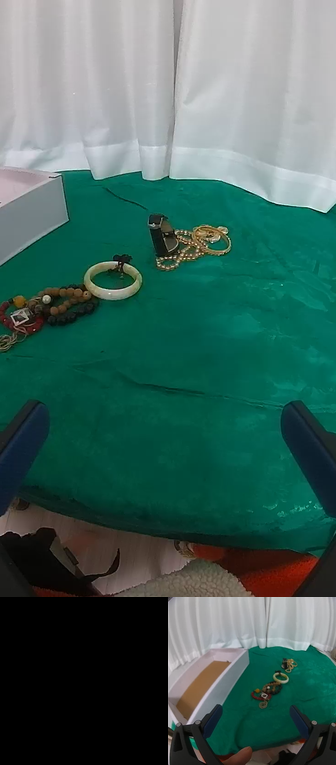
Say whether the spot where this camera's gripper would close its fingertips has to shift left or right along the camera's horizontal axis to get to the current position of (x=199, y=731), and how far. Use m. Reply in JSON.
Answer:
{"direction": "left", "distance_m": 0.053}

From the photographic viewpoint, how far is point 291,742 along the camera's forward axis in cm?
18.1

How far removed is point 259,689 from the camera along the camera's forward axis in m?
0.342

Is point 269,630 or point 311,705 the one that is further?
point 269,630

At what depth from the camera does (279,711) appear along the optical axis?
0.838 ft

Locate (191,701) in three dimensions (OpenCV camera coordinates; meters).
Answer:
(-0.318, 0.103, 0.314)

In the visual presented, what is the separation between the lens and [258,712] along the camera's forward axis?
26.3 centimetres

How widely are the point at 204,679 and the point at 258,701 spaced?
34.8 cm

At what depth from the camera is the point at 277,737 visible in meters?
0.193

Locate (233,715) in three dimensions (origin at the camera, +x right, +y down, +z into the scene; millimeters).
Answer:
(-67, 122, 263)

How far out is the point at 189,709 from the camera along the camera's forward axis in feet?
0.931

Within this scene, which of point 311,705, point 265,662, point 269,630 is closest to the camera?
point 311,705

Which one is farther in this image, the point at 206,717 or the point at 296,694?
the point at 296,694

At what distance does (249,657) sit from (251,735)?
48.4cm

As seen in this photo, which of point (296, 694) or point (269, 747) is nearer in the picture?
point (269, 747)

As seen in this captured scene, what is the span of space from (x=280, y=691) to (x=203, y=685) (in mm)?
401

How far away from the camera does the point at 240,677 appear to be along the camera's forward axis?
406 mm

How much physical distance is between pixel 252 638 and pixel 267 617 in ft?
0.756

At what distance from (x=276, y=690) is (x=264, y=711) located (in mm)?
111

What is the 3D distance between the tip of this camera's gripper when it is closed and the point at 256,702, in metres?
0.174

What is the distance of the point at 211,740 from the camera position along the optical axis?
19.3 cm

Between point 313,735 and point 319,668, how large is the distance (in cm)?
58.9

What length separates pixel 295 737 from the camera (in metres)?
0.183

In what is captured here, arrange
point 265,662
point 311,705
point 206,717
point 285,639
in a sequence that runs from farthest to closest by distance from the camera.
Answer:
1. point 285,639
2. point 265,662
3. point 311,705
4. point 206,717

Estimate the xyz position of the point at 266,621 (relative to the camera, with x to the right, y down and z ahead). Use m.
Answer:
(0.111, -0.479, 0.508)

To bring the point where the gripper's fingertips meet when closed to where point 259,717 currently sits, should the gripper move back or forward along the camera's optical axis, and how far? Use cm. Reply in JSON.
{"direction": "forward", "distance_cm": 12.0}

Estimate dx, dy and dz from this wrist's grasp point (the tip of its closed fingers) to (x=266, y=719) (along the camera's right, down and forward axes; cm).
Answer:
(4.2, 9.0, 11.3)
